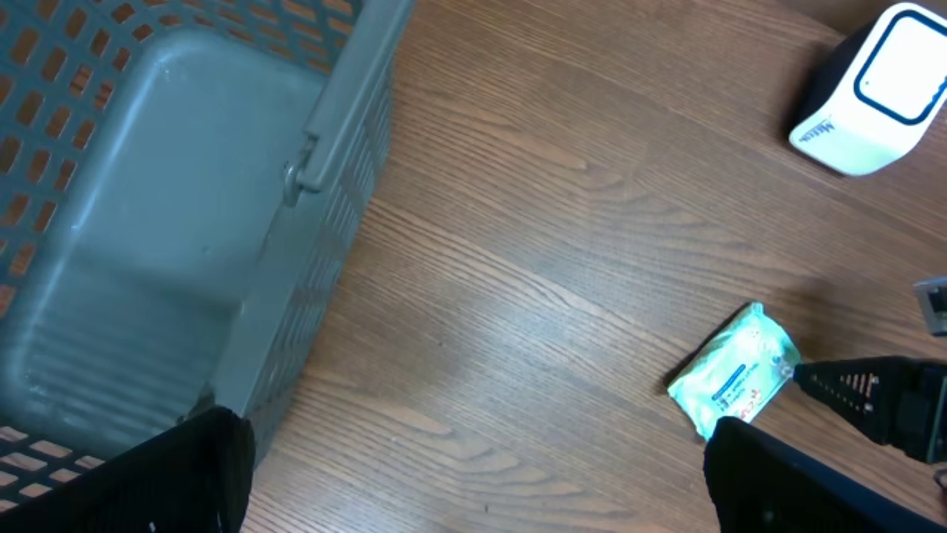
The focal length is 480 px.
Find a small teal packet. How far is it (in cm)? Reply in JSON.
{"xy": [734, 376], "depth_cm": 43.5}
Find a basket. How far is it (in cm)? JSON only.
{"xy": [196, 110], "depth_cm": 44.0}
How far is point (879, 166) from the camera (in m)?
0.448
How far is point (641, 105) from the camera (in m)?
0.481
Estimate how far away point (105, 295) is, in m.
0.417
